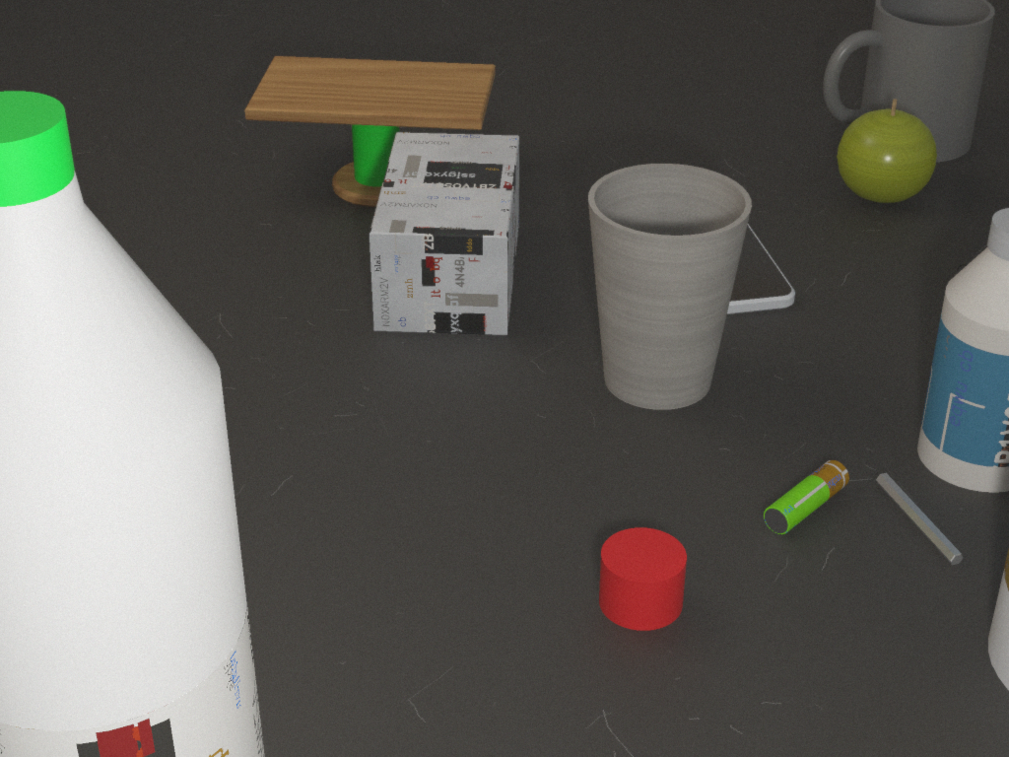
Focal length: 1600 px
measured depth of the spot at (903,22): 101.8 centimeters
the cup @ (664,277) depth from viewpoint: 76.6 centimeters
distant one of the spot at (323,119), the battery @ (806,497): The spot at (323,119)
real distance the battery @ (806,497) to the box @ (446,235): 24.0 centimeters
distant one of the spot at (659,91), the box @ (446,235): The spot at (659,91)
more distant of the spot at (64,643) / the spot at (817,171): The spot at (817,171)
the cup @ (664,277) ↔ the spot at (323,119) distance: 28.9 centimeters
